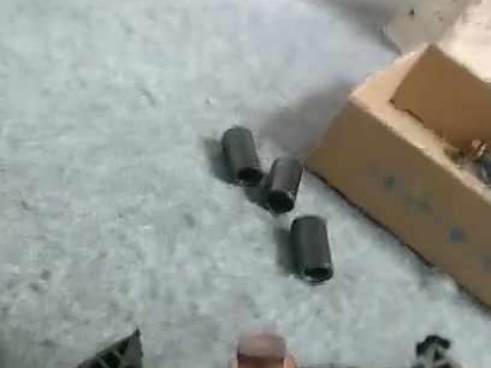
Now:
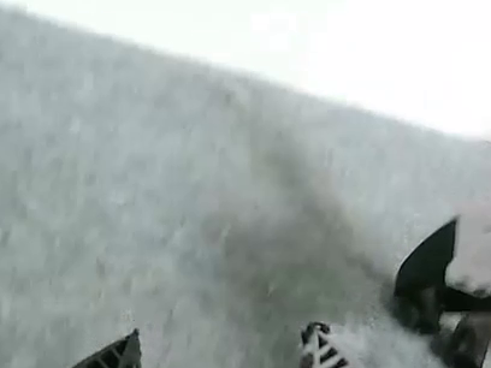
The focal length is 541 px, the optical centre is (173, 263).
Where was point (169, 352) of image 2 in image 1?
out of view
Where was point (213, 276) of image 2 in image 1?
[3, 167]
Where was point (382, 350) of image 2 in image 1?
[197, 206]
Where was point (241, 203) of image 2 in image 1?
[30, 87]
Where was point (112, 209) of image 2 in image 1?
out of view
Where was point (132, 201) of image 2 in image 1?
out of view
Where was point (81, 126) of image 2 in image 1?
out of view
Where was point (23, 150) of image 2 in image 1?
out of view
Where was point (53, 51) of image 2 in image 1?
out of view
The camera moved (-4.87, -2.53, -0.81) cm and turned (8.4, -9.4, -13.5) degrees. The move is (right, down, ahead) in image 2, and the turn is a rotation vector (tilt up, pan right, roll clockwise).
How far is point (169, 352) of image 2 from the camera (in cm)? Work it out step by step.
Same point in image 1: out of view, so can't triangulate
Depth by eye ≈ 23.4 cm
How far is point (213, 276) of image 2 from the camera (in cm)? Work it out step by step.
Same point in image 1: (3, 167)
Lens distortion: small
Without the rotation = (3, 167) rotated by (-8.4, 9.4, 13.5) degrees = (114, 224)
Parallax in x = 114 - 213 = -99 px
Pixels from centre = 114 - 173 = -59 px
Depth = (focal length · move right - pixels from centre · move ahead) / parallax = (541 · (-4.87) - (-59) · (-0.81)) / (-99) = (-2634.67 - 47.79) / (-99) = -2682.46 / (-99) = 27.1 cm
